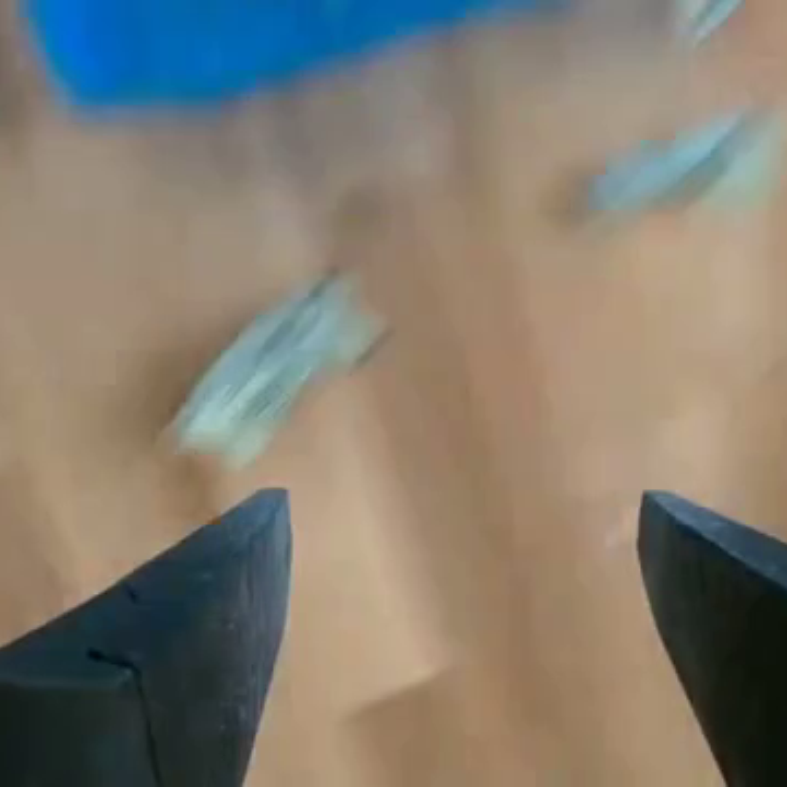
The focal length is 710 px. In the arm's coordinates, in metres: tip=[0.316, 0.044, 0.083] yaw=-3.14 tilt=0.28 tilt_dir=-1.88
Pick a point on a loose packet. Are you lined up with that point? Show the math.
Loose packet: at (269, 359)
Where the gripper would land: (418, 431)
Offset right in the picture ≈ -0.041 m
Offset up in the picture ≈ 0.021 m
Picture right, in the arm's axes = (cos(yaw), sin(yaw)) = (cos(-3.14), sin(-3.14)) = (-1.000, -0.002)
Picture up, in the arm's axes = (-sin(yaw), cos(yaw)) = (0.002, -1.000)
Move = offset right × picture right + offset up × picture up = -0.041 × (-1.000, -0.002) + 0.021 × (0.002, -1.000) = (0.041, -0.021) m
Target = tip + move = (0.316, 0.044) + (0.041, -0.021) = (0.357, 0.023) m
Distance to move = √(0.041² + (-0.021)²) = 0.046 m
Lined up (within 0.02 m)? 0.046 ≥ 0.02, so no
